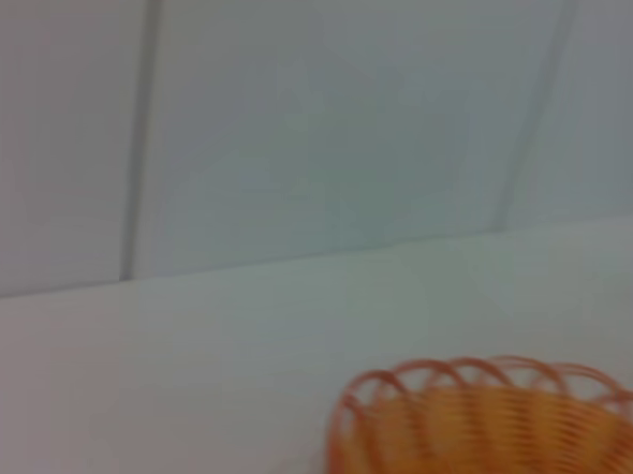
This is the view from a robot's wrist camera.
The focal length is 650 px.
How far off is the spot at <207, 403> from whoever took this picture? (in millimetres) 328 millimeters
Depth of the spot at <344, 83> from the viewer? (in millimetres) 466 millimeters
With the spot at <30, 91> as zero, what's the depth of the spot at <398, 8>? (in millimetres) 119 millimeters
